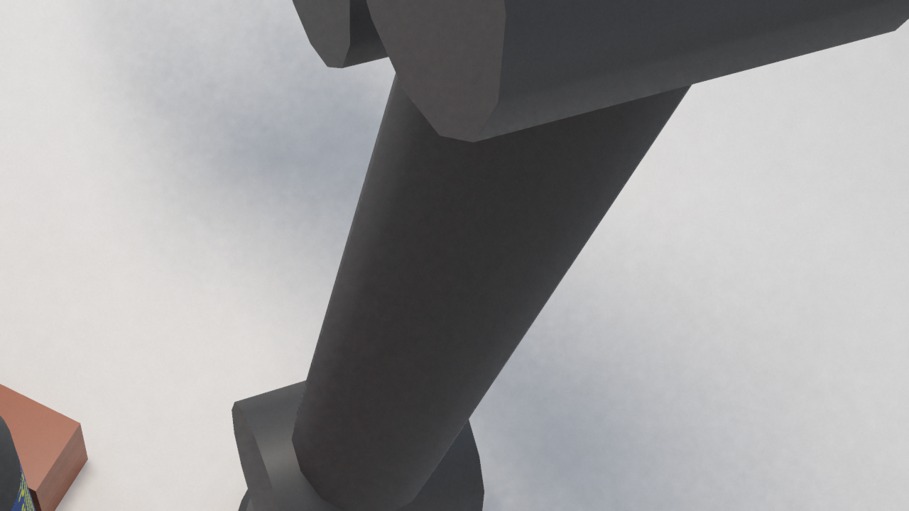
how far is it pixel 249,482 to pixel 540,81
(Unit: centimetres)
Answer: 44.4 cm
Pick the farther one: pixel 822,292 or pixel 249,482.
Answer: pixel 822,292
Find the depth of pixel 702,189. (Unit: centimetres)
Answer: 88.3 cm
